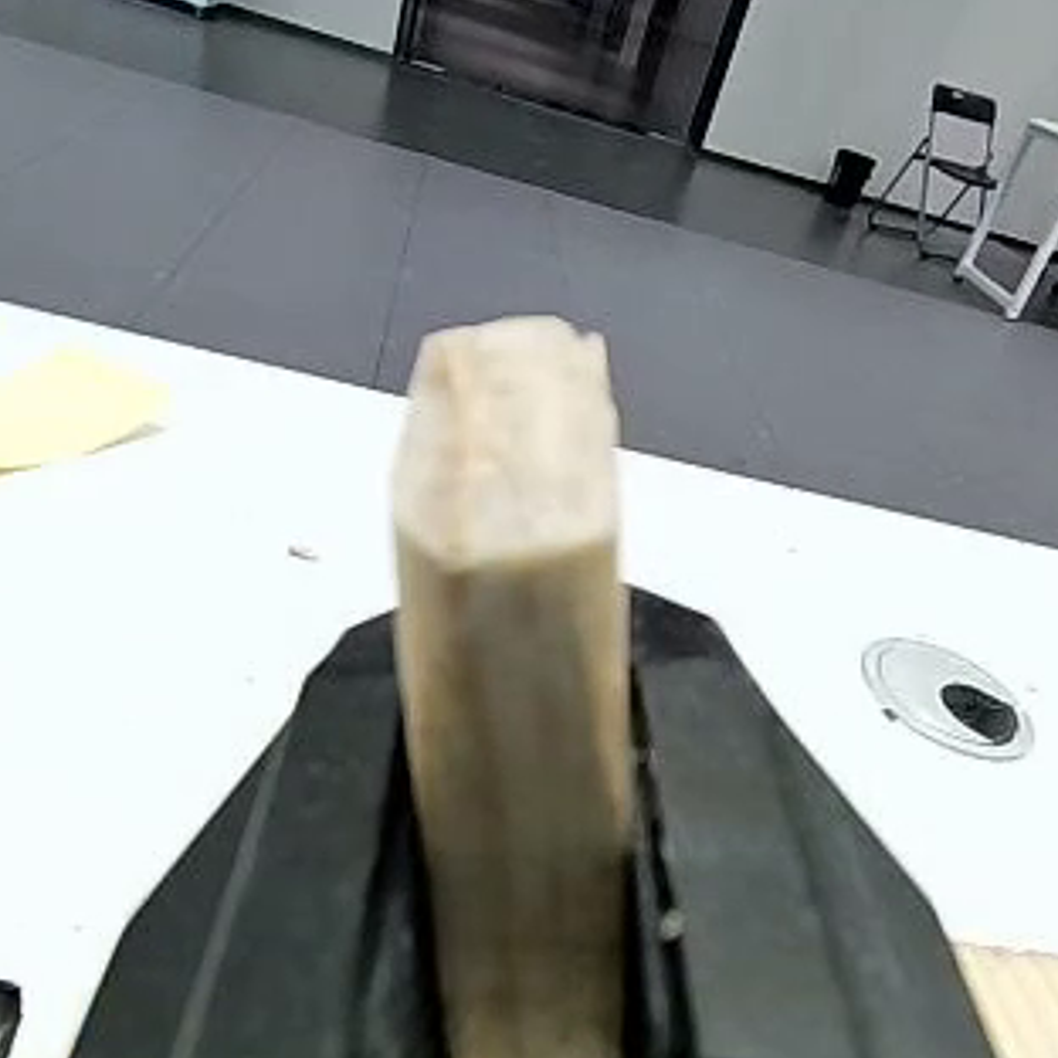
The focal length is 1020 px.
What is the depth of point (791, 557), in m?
0.404
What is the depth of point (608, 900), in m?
0.064
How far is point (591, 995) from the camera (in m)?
0.068
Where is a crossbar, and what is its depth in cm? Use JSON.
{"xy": [517, 520], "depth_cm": 5.8}
